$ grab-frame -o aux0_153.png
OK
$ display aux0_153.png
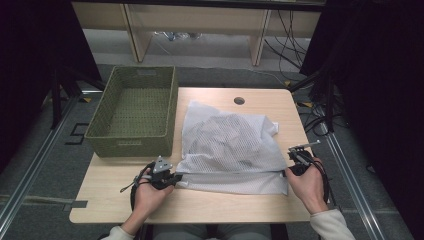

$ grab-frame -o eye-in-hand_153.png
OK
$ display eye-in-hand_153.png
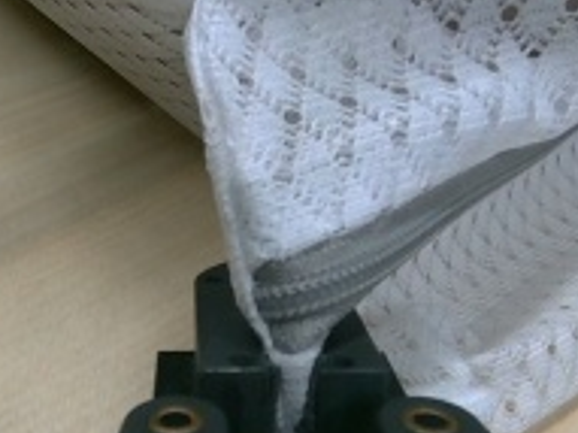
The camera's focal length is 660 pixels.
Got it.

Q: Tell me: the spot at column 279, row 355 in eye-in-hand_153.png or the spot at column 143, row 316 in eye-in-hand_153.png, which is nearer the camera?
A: the spot at column 279, row 355 in eye-in-hand_153.png
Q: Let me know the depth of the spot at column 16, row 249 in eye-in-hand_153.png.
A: 12.5 centimeters
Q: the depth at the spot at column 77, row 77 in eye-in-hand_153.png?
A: 15.8 centimeters
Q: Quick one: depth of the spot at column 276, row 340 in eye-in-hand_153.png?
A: 8.7 centimeters
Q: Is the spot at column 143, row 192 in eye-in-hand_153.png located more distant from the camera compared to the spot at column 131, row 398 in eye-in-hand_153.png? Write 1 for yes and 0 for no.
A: 1
